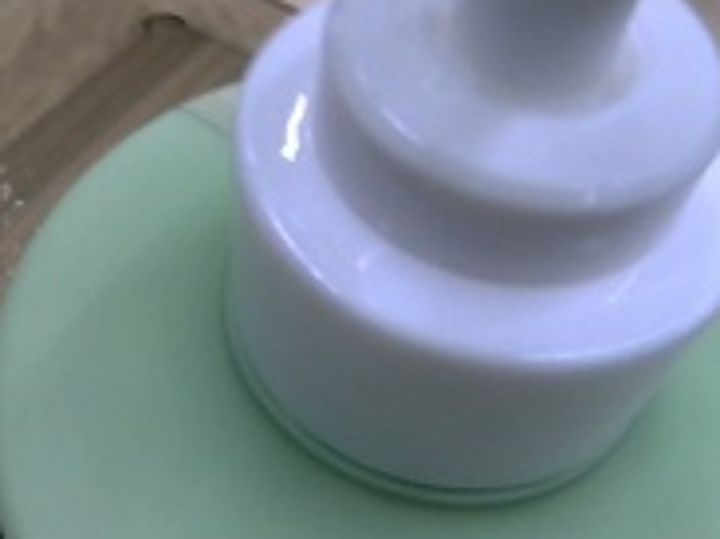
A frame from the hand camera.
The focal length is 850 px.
Of the two, point 1,241 and point 131,96, the one nearest the camera is point 1,241.
The depth of point 13,155 is 12.7 in.
The z-distance from the camera to point 57,80 is 13.3 in.
Point 13,182 sits 12.4 in from the camera.
Measured point to point, point 57,80 and point 131,96 are 1.2 in apart.
